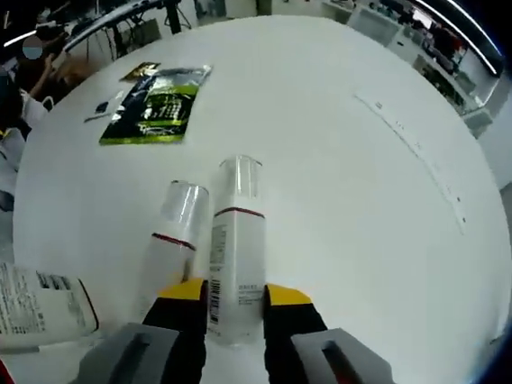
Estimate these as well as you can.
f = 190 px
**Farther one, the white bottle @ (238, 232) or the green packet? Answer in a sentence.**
As for the white bottle @ (238, 232) and the green packet, the farther away is the green packet.

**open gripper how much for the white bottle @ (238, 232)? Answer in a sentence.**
The real width of the white bottle @ (238, 232) is roughly 3.1 cm.

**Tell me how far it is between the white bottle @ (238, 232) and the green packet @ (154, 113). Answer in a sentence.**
The actual distance between the white bottle @ (238, 232) and the green packet @ (154, 113) is close to 17.6 cm.

